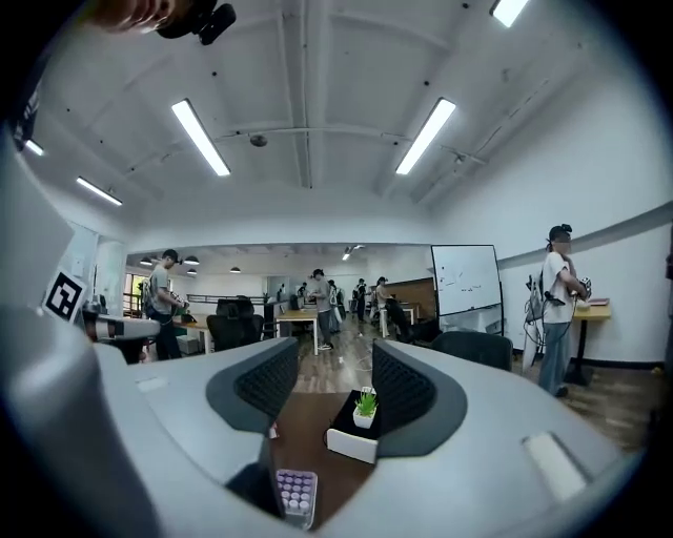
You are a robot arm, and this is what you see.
Question: From the camera, how far is point x=294, y=286? In m, please. Leave out the unit.
Answer: 5.05

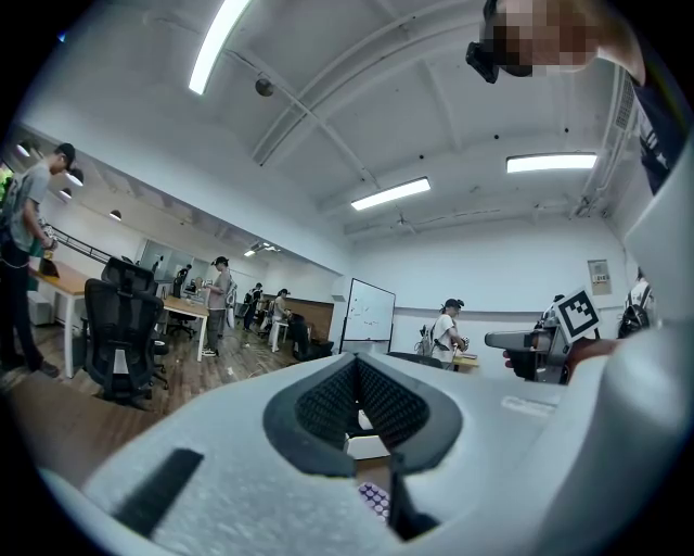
Question: From the camera, how far is point x=239, y=370? In m, please. Leave out the unit.
Answer: 1.94

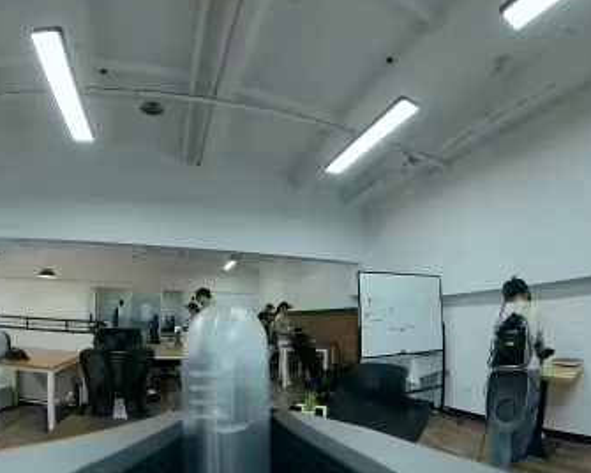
Question: From the camera, how far is point x=482, y=242? In m, please. Leave out the unit.
Answer: 2.76

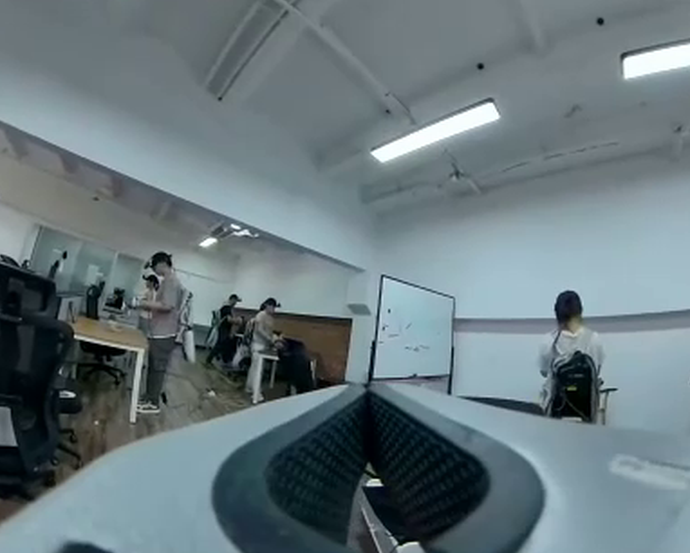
Question: From the camera, how far is point x=416, y=156? In m, please. Leave out the unit.
Answer: 3.08

